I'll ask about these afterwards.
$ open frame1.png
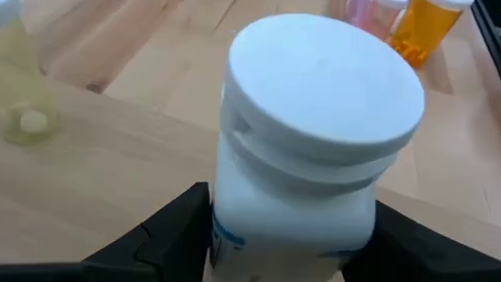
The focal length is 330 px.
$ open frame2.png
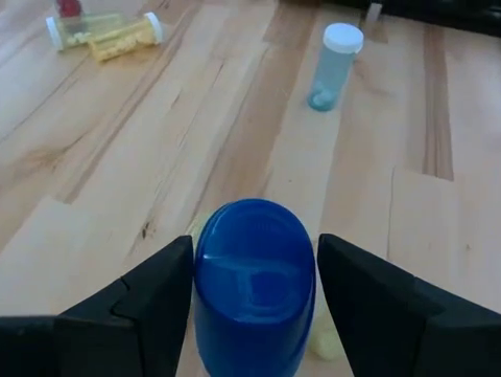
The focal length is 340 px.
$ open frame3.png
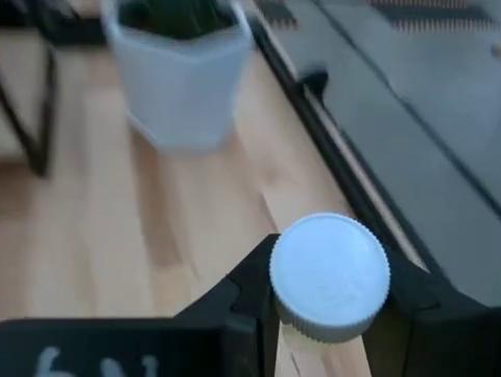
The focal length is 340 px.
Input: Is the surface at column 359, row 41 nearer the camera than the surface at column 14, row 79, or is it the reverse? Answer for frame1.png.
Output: the surface at column 359, row 41
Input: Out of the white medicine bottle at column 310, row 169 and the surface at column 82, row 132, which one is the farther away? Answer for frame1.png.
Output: Farther: the surface at column 82, row 132
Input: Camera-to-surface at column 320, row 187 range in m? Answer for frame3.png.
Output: Somewhere near 0.401m.
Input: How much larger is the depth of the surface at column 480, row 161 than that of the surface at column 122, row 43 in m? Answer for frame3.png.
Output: The surface at column 480, row 161 is farther by 1.532m.
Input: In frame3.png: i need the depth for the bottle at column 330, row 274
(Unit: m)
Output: 0.068m, roughly.
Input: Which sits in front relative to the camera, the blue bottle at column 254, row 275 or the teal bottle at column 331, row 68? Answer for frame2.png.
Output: Pretty sure it's the blue bottle.
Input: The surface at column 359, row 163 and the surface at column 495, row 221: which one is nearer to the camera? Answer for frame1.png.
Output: The surface at column 359, row 163, by the look of it.
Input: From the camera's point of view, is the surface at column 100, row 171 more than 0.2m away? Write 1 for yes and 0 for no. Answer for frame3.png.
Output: 1
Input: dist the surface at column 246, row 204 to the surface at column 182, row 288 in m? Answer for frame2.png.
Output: Straight line: 0.037m.
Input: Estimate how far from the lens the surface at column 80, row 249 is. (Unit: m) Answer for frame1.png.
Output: 0.115m or so.
